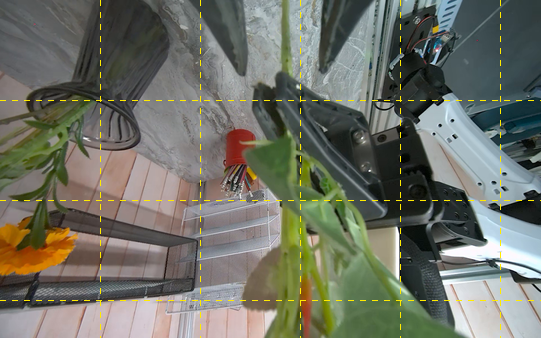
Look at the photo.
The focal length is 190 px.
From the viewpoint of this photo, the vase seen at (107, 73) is 0.225m away.
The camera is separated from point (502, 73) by 0.517m.
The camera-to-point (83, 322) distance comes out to 0.415m.
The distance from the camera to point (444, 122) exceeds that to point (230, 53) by 0.265m.
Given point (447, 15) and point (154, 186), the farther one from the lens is point (154, 186).
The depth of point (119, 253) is 0.501m.
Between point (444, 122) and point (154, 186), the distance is 0.807m.
